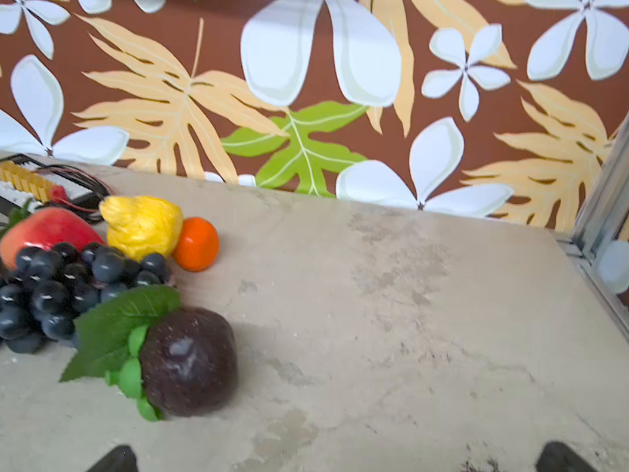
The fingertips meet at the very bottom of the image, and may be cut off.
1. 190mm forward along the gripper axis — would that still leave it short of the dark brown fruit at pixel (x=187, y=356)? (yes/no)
no
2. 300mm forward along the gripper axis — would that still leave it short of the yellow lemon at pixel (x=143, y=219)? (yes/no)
no
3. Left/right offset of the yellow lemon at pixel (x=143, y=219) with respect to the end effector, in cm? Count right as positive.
-14.3
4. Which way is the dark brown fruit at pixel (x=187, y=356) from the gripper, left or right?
left
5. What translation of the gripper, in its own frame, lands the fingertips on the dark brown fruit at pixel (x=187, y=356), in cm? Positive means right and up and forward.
[-8.2, -6.4, 10.8]
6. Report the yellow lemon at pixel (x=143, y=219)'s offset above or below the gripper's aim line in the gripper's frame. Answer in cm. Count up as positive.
-3.2
